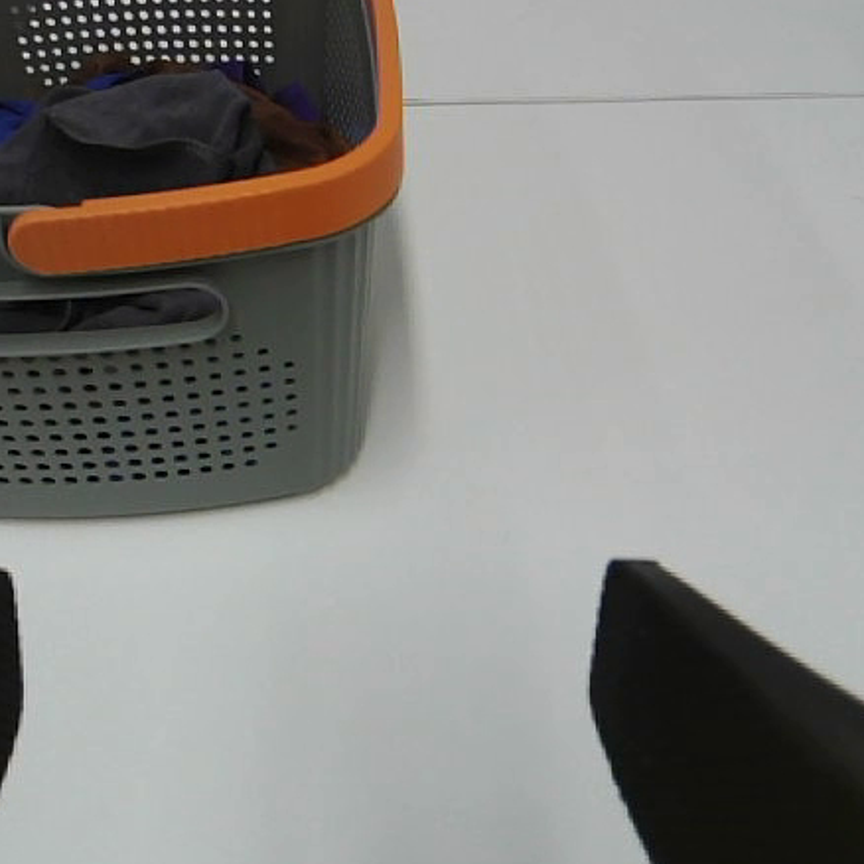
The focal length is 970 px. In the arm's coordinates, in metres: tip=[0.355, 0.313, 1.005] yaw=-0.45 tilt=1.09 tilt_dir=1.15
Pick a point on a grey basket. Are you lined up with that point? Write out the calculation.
Grey basket: at (235, 405)
Going straight down, the gripper lands: below the picture
Offset right in the picture ≈ -0.037 m
Offset up in the picture ≈ 0.211 m
Picture right, in the arm's axes = (cos(yaw), sin(yaw)) = (cos(-0.45), sin(-0.45)) = (0.900, -0.435)
Picture up, in the arm's axes = (-sin(yaw), cos(yaw)) = (0.435, 0.900)
Move = offset right × picture right + offset up × picture up = -0.037 × (0.900, -0.435) + 0.211 × (0.435, 0.900) = (0.058, 0.206) m
New position = tip + move = (0.355, 0.313) + (0.058, 0.206) = (0.413, 0.519) m
Length of the move = √(0.058² + 0.206²) = 0.214 m
Lined up (within 0.02 m)? 0.214 ≥ 0.02, so no
